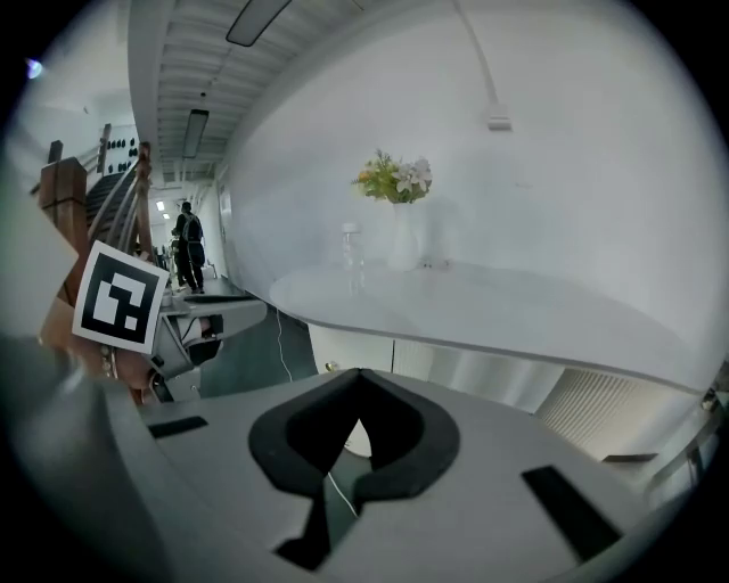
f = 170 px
**Question:** Of the surface at column 285, row 327 and the surface at column 443, row 352, which is a longer way from the camera?
**Answer:** surface at column 285, row 327

**Question:** depth of the surface at column 303, row 310
Answer in centimeters. Round it.
**Answer:** 30

**Question:** Depth reading at the surface at column 226, row 364? Answer in centimeters. Round it.
**Answer:** 107

**Question:** Report the depth value at the surface at column 232, row 183. Answer in centimeters. Round it.
**Answer:** 187

**Question:** Which object has the greater depth, the surface at column 211, row 268 or the surface at column 291, row 207?
**Answer:** surface at column 211, row 268

**Question:** I want to know how far the surface at column 211, row 268 is from the surface at column 291, row 207. Answer in centimeters. Round it.
**Answer:** 375

